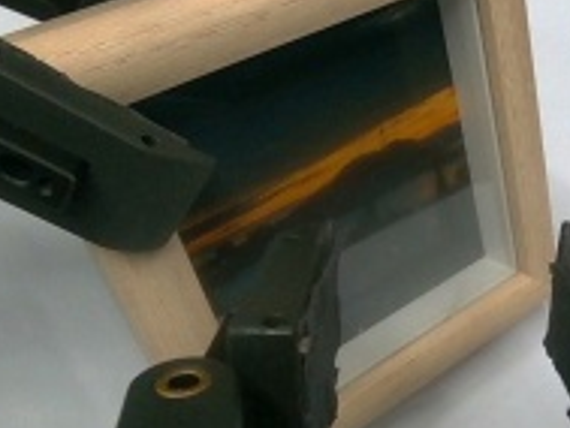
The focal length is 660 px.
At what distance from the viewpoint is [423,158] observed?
17.3 cm

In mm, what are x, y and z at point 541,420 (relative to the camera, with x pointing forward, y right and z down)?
(183, 76, 61)

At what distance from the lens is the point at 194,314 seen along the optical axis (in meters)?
0.13

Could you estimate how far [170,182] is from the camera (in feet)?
0.31

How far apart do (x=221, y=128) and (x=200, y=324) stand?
0.132 feet

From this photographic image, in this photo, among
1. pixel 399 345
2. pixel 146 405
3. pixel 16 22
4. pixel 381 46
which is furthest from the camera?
pixel 16 22

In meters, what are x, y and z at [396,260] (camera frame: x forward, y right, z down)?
(0.177, 0.031, 0.013)

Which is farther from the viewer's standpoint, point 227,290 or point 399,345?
point 399,345

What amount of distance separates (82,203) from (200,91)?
0.099ft

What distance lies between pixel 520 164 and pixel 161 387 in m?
0.14

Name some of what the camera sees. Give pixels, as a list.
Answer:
- glass (348, 188)

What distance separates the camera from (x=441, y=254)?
184 millimetres

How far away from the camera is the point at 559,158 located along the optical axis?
0.26m

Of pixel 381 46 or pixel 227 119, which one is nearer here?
pixel 227 119

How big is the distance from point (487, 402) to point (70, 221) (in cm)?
13.9

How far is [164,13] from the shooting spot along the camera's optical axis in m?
0.10

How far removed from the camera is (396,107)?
161mm

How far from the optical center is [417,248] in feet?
0.59
